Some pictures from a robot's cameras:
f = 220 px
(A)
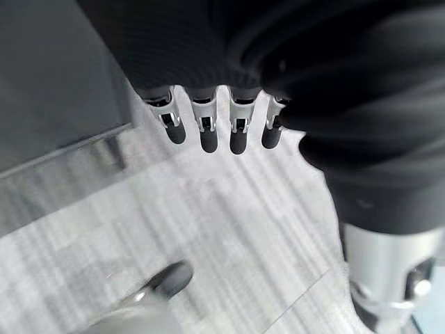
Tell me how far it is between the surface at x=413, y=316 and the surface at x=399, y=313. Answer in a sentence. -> The actual distance between the surface at x=413, y=316 and the surface at x=399, y=313 is close to 96.9 centimeters.
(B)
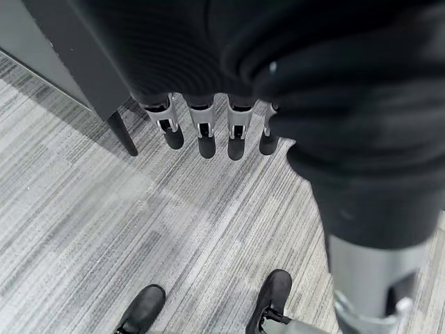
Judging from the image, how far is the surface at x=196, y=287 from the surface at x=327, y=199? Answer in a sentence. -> The vector from the surface at x=196, y=287 to the surface at x=327, y=199 has a length of 56.5 centimeters.
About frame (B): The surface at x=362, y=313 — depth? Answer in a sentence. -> The camera sees the surface at x=362, y=313 at a depth of 9.7 centimeters.
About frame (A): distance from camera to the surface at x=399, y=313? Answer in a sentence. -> The depth of the surface at x=399, y=313 is 10.8 centimeters.
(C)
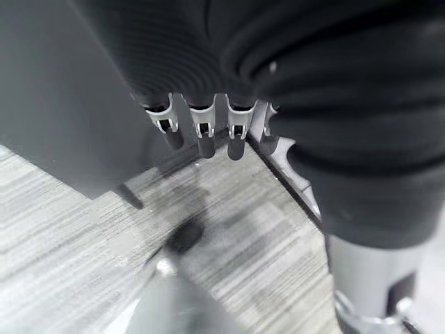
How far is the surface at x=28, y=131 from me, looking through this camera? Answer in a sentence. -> Judging by eye, the surface at x=28, y=131 is 23.3 centimeters from the camera.
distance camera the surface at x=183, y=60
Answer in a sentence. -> In camera coordinates, the surface at x=183, y=60 has a depth of 7.3 centimeters.
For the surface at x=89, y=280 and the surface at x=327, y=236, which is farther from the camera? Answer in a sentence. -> Looking at the surface at x=89, y=280 and the surface at x=327, y=236, the one further back is the surface at x=89, y=280.
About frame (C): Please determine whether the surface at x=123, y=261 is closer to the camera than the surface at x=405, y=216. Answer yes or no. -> No
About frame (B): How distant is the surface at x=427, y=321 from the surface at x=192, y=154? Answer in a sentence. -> A string stretched from the surface at x=192, y=154 to the surface at x=427, y=321 would measure 83.6 centimeters.
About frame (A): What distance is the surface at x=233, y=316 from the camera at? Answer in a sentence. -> Along the camera's viewing axis, the surface at x=233, y=316 is 58.7 centimeters out.
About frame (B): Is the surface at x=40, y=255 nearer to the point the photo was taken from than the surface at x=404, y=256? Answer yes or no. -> No
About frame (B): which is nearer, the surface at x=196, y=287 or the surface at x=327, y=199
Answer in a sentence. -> In the comparison between the surface at x=196, y=287 and the surface at x=327, y=199, the closer to the camera is the surface at x=327, y=199.
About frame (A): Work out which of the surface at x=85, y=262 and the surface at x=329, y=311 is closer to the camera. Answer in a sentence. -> From the camera's viewpoint, the closer of the surface at x=85, y=262 and the surface at x=329, y=311 is the surface at x=85, y=262.
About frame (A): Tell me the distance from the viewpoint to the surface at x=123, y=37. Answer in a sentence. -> The surface at x=123, y=37 appears at a camera distance of 7.1 centimeters.
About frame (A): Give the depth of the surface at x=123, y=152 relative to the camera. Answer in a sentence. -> The camera is separated from the surface at x=123, y=152 by 62.4 centimeters.
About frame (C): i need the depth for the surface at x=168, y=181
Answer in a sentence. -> The surface at x=168, y=181 lies at roughly 70.5 centimeters from the camera.
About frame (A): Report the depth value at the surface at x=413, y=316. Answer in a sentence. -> The surface at x=413, y=316 appears at a camera distance of 76.3 centimeters.
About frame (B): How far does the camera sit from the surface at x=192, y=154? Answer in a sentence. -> The surface at x=192, y=154 is at a depth of 66.5 centimeters.
